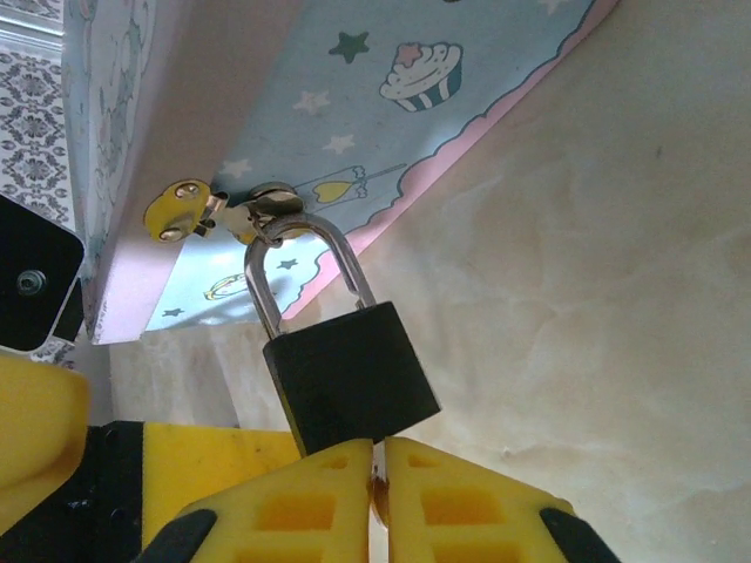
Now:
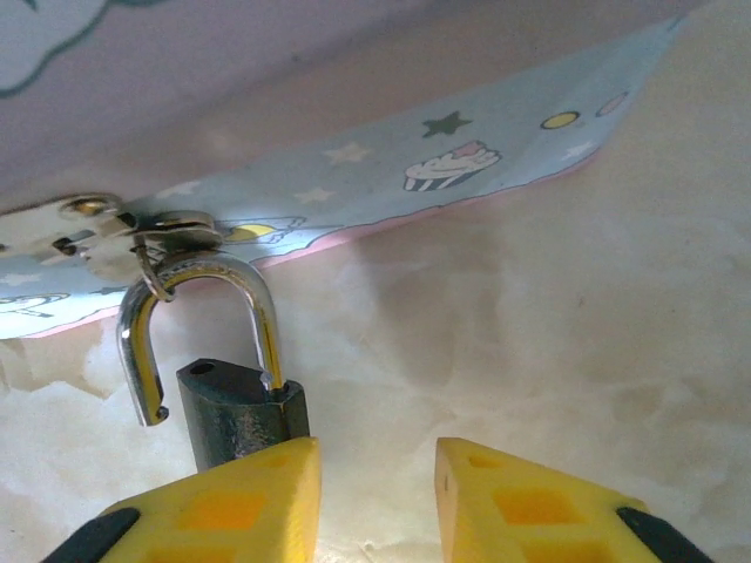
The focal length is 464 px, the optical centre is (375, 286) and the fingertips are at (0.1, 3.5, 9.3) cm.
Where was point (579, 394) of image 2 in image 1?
[681, 259]
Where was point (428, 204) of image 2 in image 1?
[465, 118]
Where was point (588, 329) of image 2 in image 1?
[674, 179]
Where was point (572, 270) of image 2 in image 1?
[639, 123]
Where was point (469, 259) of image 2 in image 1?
[537, 156]
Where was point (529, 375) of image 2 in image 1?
[620, 252]
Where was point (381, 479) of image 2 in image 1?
[506, 387]
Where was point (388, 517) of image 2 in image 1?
[518, 423]
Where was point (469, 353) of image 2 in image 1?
[555, 247]
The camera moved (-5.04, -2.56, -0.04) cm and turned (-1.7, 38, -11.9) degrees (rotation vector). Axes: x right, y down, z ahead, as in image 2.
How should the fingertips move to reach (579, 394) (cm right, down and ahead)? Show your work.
Match in image 1: (681, 259)
Lens distortion: small
With the camera's turn undone = (681, 259) rotated by (1.7, -38, 11.9) degrees = (340, 274)
Disparity in x = 340 - 579 = -239 px
Pixels from centre = 340 - 375 = -35 px
Depth = (focal length * move right - pixels from centre * move ahead) / disparity = (464 * (-5.04) - (-35) * (-0.04)) / (-239) = (-2338.56 - 1.4) / (-239) = -2339.96 / (-239) = 9.8 cm
Right of the camera = (x - centre x) * depth / focal length = (579 - 375) * 9.8 / 464 = 4.3 cm
Down from the camera = (y - centre y) * depth / focal length = (394 - 286) * 9.8 / 464 = 2.3 cm
Offset = (right, down, depth) - fingertips = (4.3, 2.3, 9.8) - (0.1, 3.5, 9.3) = (4.2, -1.2, 0.5) cm
Is that point where the fingertips would close? maybe
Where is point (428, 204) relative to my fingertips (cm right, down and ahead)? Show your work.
Match in image 1: (465, 118)
Lens distortion: small
With the camera's turn undone = (465, 118) rotated by (1.7, -38, 11.9) degrees = (180, 78)
Disparity in x = 180 - 428 = -248 px
Pixels from centre = 180 - 375 = -195 px
Depth = (focal length * move right - pixels from centre * move ahead) / disparity = (464 * (-5.04) - (-195) * (-0.04)) / (-248) = (-2338.56 - 7.8) / (-248) = -2346.36 / (-248) = 9.5 cm
Right of the camera = (x - centre x) * depth / focal length = (428 - 375) * 9.5 / 464 = 1.1 cm
Down from the camera = (y - centre y) * depth / focal length = (204 - 286) * 9.5 / 464 = -1.7 cm
Offset = (right, down, depth) - fingertips = (1.1, -1.7, 9.5) - (0.1, 3.5, 9.3) = (1.0, -5.2, 0.2) cm
Is that point where the fingertips would close? no
